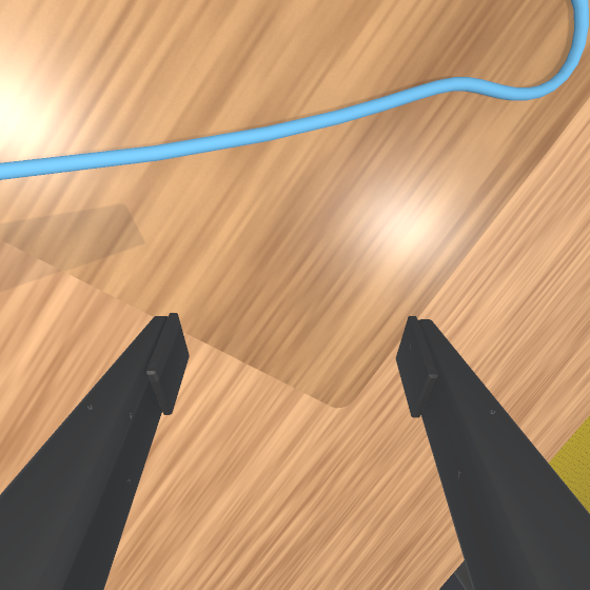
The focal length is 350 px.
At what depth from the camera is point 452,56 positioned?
16.8 cm

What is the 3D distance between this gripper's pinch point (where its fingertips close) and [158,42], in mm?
127

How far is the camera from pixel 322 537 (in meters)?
0.257

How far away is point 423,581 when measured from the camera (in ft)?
1.032

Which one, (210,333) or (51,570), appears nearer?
(51,570)

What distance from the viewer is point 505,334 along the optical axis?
0.793 ft

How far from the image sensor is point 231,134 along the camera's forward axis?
0.148 metres

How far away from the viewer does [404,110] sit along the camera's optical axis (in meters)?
0.170

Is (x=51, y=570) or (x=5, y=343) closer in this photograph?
(x=51, y=570)

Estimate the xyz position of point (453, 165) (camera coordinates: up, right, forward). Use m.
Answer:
(0.068, 0.084, 0.187)

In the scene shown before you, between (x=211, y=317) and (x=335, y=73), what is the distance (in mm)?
126

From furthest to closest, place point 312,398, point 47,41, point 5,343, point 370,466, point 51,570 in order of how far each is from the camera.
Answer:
point 370,466 → point 312,398 → point 5,343 → point 47,41 → point 51,570

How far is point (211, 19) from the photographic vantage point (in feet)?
0.449

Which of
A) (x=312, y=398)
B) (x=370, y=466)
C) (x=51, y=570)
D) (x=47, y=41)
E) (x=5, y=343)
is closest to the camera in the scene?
(x=51, y=570)

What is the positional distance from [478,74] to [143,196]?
171mm

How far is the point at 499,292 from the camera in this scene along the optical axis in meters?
0.228

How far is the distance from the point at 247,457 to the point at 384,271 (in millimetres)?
137

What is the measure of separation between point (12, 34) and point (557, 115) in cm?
25.4

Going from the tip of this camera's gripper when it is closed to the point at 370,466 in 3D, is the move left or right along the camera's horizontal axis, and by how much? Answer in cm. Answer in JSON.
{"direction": "right", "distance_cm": 5.3}

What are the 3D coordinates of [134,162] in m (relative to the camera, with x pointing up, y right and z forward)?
(0.053, -0.064, 0.142)

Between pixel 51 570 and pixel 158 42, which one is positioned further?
pixel 158 42

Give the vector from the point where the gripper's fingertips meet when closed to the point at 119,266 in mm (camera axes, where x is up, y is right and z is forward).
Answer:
(23, -77, 67)

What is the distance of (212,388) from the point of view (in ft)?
0.627

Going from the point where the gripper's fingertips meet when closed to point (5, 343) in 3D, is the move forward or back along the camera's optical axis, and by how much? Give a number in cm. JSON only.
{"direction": "forward", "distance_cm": 6.5}

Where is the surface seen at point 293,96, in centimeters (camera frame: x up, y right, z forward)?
(8.7, -0.1, 15.4)

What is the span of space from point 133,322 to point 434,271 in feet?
0.542

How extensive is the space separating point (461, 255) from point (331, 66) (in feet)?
0.408
